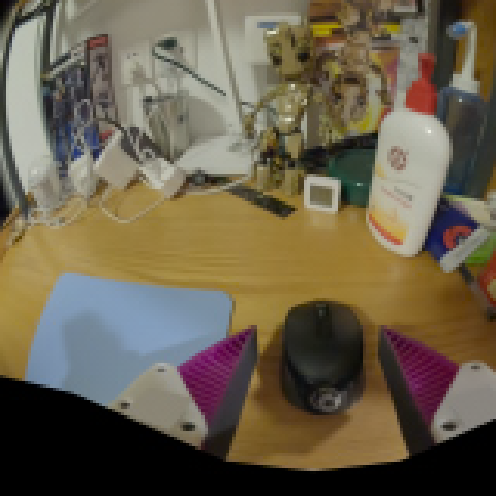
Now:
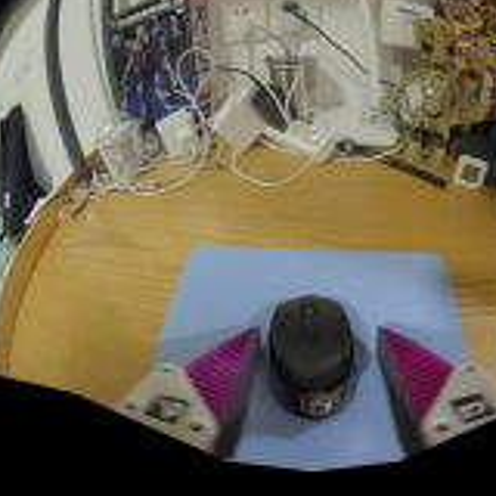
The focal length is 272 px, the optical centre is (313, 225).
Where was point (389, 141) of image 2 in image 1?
[244, 168]
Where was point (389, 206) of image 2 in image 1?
[209, 239]
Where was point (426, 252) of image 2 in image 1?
[218, 290]
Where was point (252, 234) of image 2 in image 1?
[96, 265]
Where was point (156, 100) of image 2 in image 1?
[72, 143]
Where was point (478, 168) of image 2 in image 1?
[330, 189]
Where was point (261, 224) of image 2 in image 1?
[104, 257]
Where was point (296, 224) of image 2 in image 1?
[124, 258]
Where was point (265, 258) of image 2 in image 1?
[94, 286]
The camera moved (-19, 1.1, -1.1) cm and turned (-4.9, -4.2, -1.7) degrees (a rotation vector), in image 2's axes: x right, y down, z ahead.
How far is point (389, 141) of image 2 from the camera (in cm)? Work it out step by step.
Same point in image 1: (244, 168)
Lens distortion: too large to triangulate
Depth by eye ≈ 40.3 cm
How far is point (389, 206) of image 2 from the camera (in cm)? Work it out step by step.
Same point in image 1: (209, 239)
Lens distortion: too large to triangulate
Depth by eye ≈ 31.8 cm
